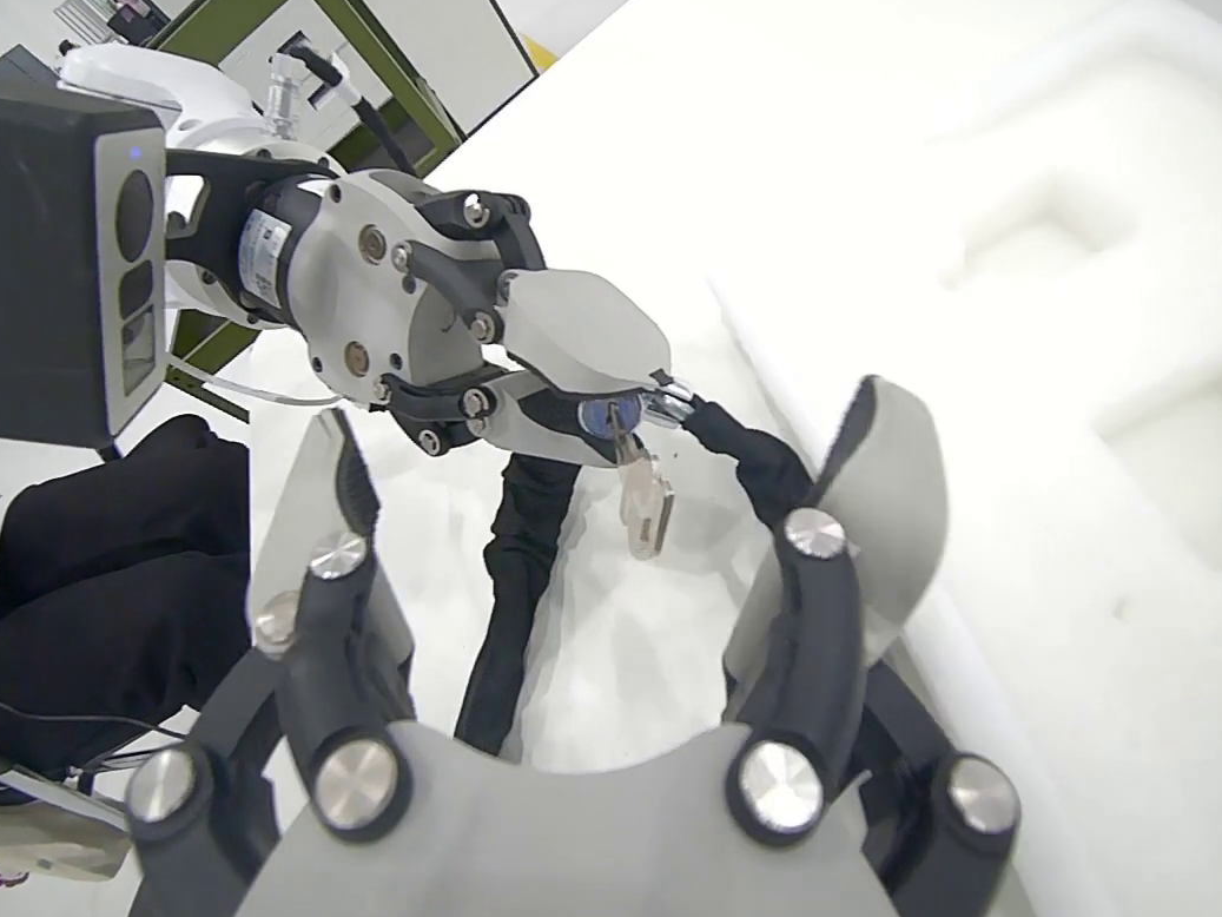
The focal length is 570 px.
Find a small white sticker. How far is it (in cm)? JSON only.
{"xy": [265, 236], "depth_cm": 18.3}
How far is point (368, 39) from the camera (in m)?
0.684
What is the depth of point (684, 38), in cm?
40.3
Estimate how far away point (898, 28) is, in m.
0.310
